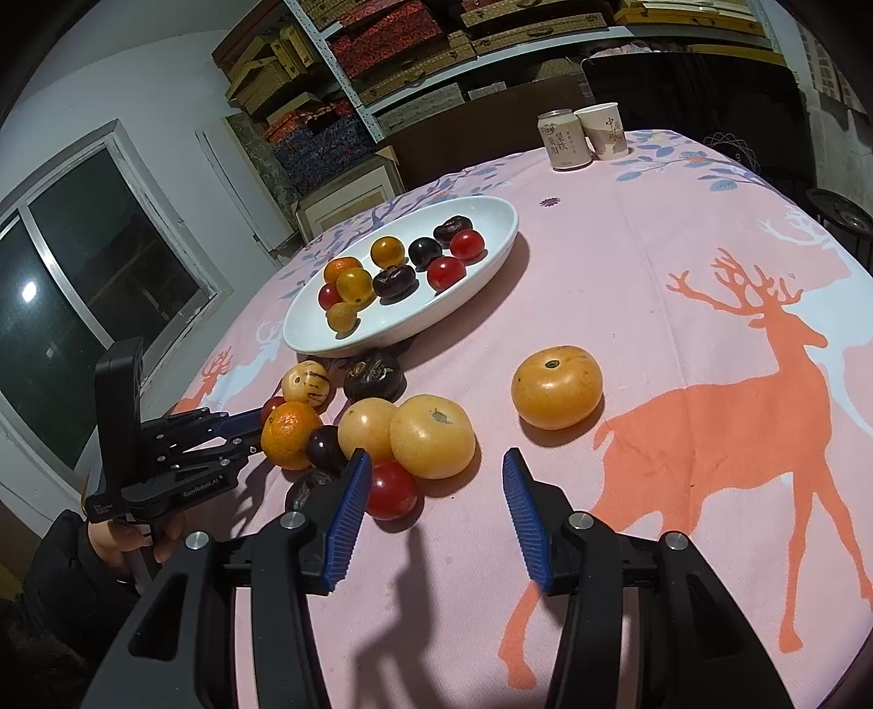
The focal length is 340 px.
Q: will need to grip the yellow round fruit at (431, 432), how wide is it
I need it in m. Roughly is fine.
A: 0.04 m wide.
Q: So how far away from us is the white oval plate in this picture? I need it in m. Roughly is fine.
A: Approximately 0.31 m.
